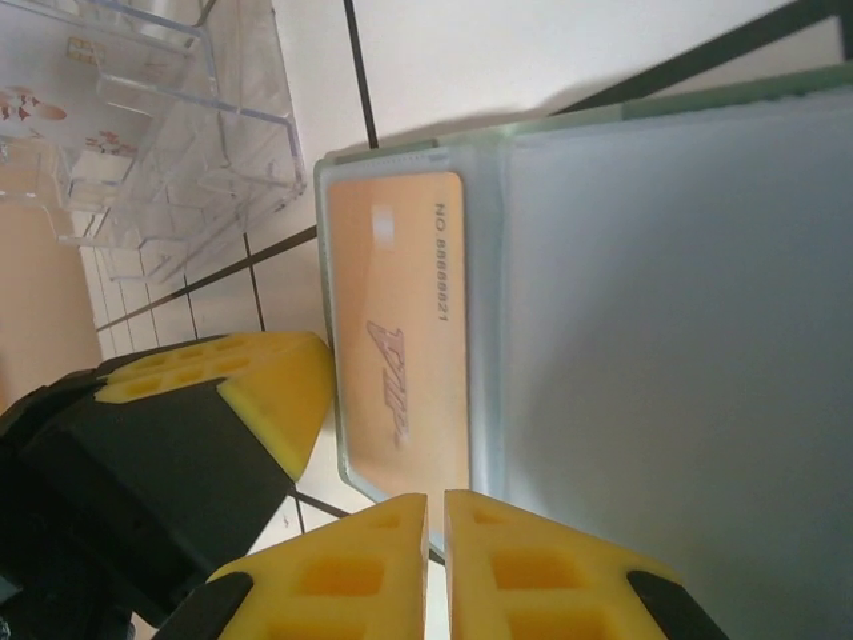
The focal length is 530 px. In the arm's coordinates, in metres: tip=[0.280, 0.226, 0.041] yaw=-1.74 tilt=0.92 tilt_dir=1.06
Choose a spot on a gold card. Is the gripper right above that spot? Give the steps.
Gold card: at (397, 226)
Where the gripper would land: (525, 479)
Error right in the image: about -0.035 m
Error up in the image: about 0.051 m
Image right, in the arm's axes = (cos(yaw), sin(yaw)) = (cos(-1.74), sin(-1.74)) = (-0.168, -0.986)
Image up, in the arm's axes = (-sin(yaw), cos(yaw)) = (0.986, -0.168)
Move = error right * image right + error up * image up = -0.035 * (-0.168, -0.986) + 0.051 * (0.986, -0.168) = (0.056, 0.026) m
Target = tip + move = (0.280, 0.226) + (0.056, 0.026) = (0.336, 0.252) m
Distance to move = sqrt(0.056^2 + 0.026^2) = 0.062 m
Lined up (within 0.02 m)? 0.062 >= 0.02, so no
